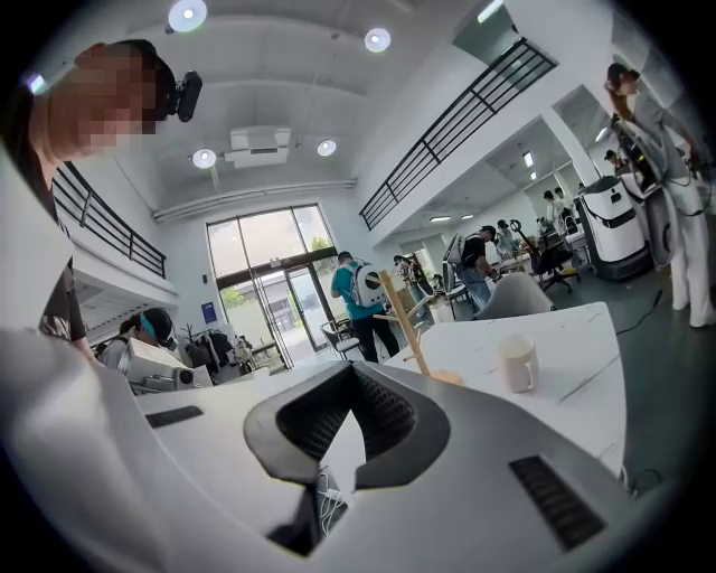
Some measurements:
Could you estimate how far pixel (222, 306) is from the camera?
Relative to the camera, pixel (222, 306) sits at a depth of 3.31 m.
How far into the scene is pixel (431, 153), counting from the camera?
Looking through the camera, pixel (431, 153) is about 2.95 m away.
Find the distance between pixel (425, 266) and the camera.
The depth of pixel (425, 266) is 5.48 m.
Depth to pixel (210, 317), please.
The photo places pixel (210, 317) at a depth of 3.10 m.
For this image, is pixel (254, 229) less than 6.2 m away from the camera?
yes
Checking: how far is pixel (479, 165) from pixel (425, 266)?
distance from pixel (479, 165) to pixel (425, 266) is roughly 3.53 m
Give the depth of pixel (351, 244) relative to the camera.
Seen from the camera, pixel (351, 244) lies at a depth of 5.04 m.
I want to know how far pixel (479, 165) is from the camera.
The estimated depth of pixel (479, 165) from the camera is 2.41 m.
